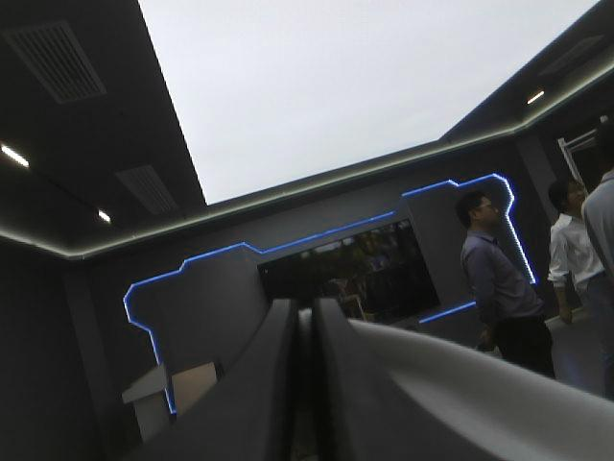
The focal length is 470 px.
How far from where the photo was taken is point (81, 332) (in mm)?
3280

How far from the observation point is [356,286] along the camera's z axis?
12.198ft

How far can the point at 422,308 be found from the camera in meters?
3.770

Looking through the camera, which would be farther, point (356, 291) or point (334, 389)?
point (356, 291)

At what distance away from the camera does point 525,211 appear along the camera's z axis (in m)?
3.930

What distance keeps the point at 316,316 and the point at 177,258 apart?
3550mm

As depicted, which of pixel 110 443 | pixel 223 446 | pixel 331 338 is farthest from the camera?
pixel 110 443

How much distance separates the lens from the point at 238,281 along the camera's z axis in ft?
11.696

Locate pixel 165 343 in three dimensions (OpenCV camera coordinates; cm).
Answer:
(-98.5, 97.8, 341.6)

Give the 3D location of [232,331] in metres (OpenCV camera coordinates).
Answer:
(-0.519, 0.921, 3.502)

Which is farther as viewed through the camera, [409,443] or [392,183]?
[392,183]

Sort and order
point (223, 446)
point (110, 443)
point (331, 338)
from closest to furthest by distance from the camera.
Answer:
point (223, 446) → point (331, 338) → point (110, 443)

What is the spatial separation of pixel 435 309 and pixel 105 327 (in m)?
2.460

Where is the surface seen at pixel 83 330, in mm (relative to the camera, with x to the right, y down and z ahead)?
(-1502, 851, 3284)

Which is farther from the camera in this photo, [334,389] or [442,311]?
[442,311]

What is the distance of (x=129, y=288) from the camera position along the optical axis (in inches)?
134.56

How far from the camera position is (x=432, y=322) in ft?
12.217

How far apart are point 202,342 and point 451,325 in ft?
6.270

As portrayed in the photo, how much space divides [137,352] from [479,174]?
2.989 metres

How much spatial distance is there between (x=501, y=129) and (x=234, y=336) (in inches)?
99.82

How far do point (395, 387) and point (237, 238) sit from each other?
11.747ft

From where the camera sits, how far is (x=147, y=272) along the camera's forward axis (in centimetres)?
345.8

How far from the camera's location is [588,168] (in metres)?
3.564
